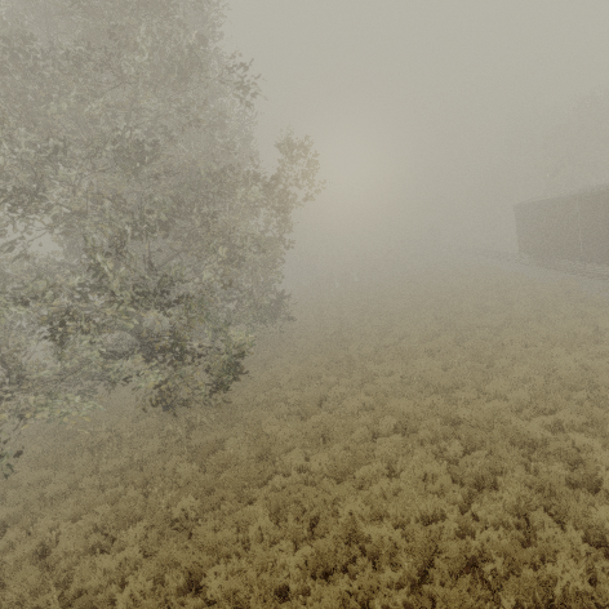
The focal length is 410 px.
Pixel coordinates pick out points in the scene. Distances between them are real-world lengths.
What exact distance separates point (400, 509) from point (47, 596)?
6602 mm

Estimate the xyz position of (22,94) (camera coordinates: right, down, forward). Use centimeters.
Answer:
(-678, -510, 1096)

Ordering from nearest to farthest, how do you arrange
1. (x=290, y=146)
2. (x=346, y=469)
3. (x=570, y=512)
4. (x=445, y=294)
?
(x=570, y=512), (x=346, y=469), (x=290, y=146), (x=445, y=294)

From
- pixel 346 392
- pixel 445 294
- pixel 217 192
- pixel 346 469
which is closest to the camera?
pixel 346 469

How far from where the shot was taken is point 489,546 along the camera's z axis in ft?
20.6

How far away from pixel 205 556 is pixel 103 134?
9.33 m

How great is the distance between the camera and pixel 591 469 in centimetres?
725

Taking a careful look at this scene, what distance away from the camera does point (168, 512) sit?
9.98 meters

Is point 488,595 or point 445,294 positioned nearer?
point 488,595

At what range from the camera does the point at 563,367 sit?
12.1 meters

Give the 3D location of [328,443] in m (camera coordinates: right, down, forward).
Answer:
(0.69, 3.73, 10.99)

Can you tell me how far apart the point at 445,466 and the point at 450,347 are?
7.99m

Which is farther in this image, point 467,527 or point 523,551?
point 467,527

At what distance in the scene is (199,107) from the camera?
12.4 meters

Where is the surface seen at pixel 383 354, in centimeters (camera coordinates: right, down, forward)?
(357, 221, 1789)

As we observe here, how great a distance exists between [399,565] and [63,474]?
1084 cm

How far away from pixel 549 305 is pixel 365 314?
1159 centimetres

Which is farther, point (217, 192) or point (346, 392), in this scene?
point (346, 392)

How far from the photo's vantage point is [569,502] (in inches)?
253

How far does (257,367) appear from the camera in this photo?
21.0 m

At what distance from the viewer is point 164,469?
12.4 meters
